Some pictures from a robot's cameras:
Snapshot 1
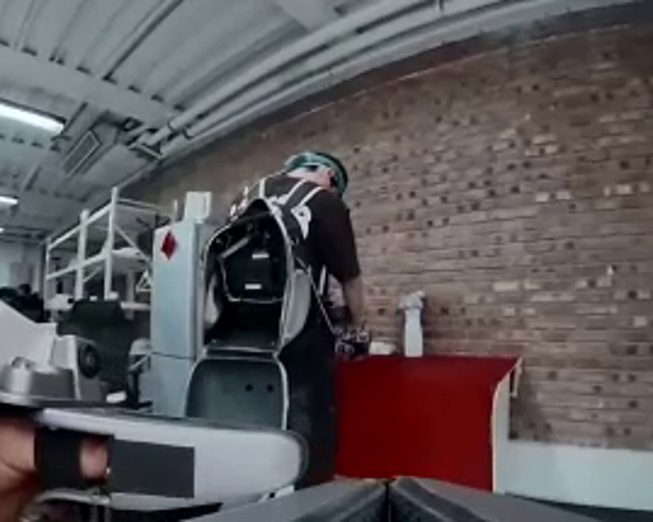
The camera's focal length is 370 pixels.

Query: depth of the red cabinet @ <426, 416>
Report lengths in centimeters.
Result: 111.2 centimeters
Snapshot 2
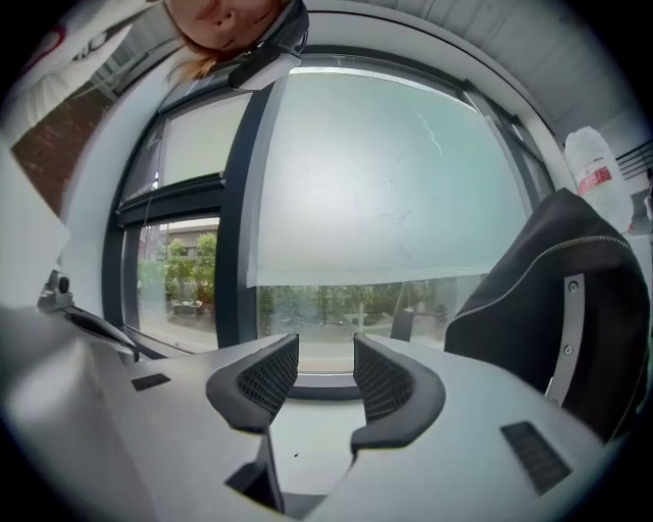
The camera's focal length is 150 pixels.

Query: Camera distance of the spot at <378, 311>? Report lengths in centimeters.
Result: 52.5 centimeters
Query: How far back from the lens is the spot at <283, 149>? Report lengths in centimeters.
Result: 53.7 centimeters
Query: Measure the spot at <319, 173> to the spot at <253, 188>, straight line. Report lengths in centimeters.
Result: 24.2 centimeters
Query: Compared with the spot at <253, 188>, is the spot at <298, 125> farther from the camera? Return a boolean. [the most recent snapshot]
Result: true
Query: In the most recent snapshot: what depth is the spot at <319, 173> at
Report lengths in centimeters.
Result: 53.4 centimeters
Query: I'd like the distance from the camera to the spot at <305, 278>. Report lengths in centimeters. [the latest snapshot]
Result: 50.7 centimeters
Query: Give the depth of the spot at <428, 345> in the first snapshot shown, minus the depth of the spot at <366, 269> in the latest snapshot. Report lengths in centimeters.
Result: 126.2 centimeters
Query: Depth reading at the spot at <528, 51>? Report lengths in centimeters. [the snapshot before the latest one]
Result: 161.2 centimeters
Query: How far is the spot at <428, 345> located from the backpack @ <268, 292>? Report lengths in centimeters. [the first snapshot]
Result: 103.6 centimeters
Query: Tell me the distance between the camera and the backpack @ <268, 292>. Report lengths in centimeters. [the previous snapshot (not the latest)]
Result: 107.5 centimeters
